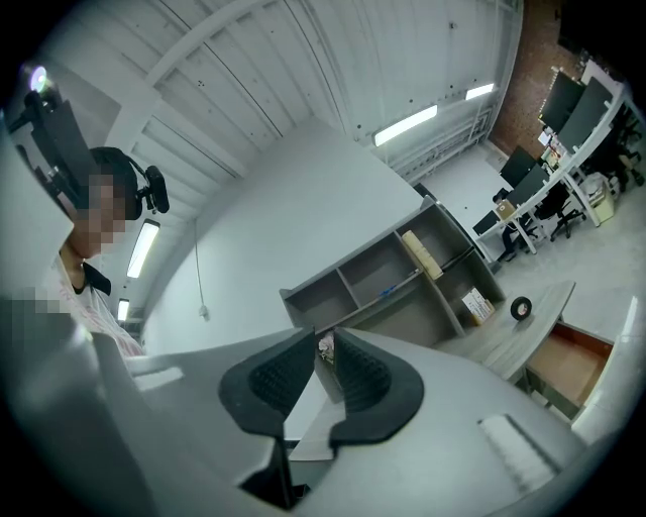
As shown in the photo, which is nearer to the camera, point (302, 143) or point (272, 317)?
point (272, 317)

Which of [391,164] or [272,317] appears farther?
[391,164]

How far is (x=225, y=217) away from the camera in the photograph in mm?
1419

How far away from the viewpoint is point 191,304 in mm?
1355

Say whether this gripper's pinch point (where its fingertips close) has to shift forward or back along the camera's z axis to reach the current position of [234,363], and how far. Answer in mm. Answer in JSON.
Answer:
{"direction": "back", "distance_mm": 52}

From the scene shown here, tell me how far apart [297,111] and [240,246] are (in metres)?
1.541

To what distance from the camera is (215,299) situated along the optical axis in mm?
1200

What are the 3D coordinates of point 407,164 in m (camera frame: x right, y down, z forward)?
(1.698, -1.774, 2.583)

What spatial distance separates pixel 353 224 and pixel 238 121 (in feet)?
5.043

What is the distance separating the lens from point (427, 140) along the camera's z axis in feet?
7.597

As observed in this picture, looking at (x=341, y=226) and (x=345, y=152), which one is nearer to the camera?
(x=341, y=226)

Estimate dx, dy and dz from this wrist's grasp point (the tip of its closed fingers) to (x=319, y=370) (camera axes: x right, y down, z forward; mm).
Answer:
(-7, 486, 491)

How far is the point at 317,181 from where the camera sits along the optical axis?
1.072m

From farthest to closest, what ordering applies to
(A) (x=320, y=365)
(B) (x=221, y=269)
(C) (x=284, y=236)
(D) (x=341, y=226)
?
(B) (x=221, y=269) → (C) (x=284, y=236) → (D) (x=341, y=226) → (A) (x=320, y=365)

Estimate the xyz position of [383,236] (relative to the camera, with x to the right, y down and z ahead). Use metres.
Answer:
(0.272, -0.070, 0.657)

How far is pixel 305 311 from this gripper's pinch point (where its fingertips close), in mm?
770

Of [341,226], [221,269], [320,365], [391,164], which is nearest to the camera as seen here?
[320,365]

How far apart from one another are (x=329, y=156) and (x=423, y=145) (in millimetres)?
2744

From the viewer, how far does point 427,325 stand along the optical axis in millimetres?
609

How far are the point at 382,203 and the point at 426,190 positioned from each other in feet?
11.089

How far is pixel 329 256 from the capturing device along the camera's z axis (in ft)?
2.923

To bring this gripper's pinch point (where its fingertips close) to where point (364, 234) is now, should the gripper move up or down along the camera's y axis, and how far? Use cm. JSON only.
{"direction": "up", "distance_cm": 15.3}

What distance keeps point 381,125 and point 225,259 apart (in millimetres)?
2695

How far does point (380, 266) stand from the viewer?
2.505 feet

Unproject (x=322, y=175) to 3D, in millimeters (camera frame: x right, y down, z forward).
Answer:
(-1, -579, 1071)

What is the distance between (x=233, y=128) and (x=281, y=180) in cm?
82.1

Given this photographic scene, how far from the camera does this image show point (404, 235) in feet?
2.013
